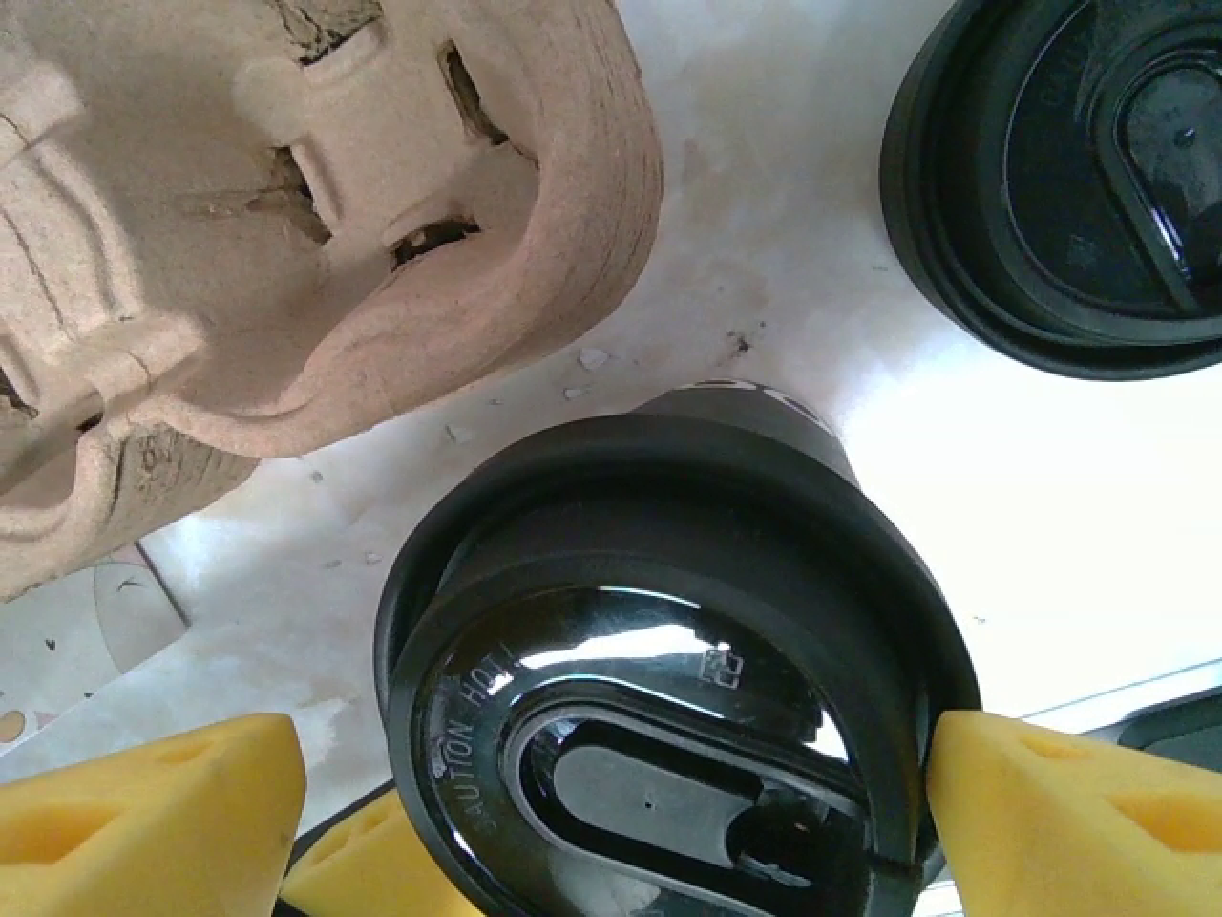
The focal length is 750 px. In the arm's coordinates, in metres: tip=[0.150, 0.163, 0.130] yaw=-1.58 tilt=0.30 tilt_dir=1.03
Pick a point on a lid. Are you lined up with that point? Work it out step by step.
Lid: at (1054, 144)
Spot straight below the gripper: (616, 750)
Error right in the picture ≈ 0.059 m
Error up in the picture ≈ 0.077 m
Picture right, in the arm's axes = (cos(yaw), sin(yaw)) = (cos(-1.58), sin(-1.58)) = (-0.009, -1.000)
Picture up, in the arm's axes = (-sin(yaw), cos(yaw)) = (1.000, -0.009)
Move = error right × picture right + error up × picture up = 0.059 × (-0.009, -1.000) + 0.077 × (1.000, -0.009) = (0.076, -0.060) m
Target = tip + move = (0.150, 0.163) + (0.076, -0.060) = (0.226, 0.103) m
Distance to move = √(0.076² + (-0.060)²) = 0.097 m
Lined up (within 0.02 m)? 0.097 ≥ 0.02, so no
